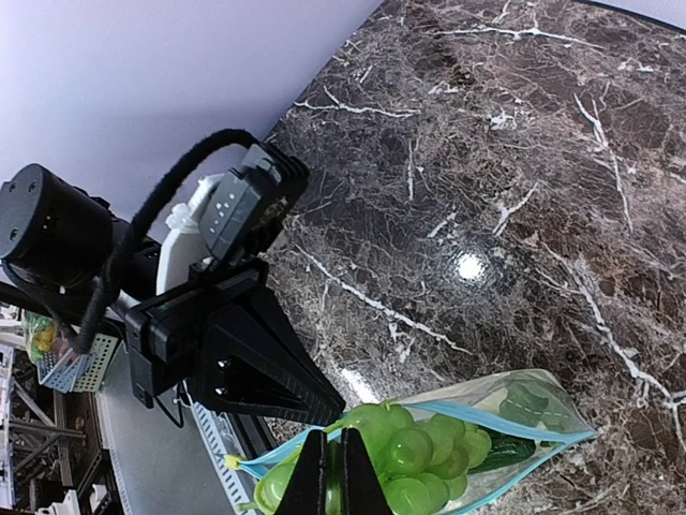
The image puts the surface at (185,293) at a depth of 7.0 inches.
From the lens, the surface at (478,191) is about 14.2 inches away.
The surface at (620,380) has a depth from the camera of 8.7 inches.
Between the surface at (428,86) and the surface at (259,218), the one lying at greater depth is the surface at (428,86).
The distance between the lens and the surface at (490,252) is 13.0 inches.
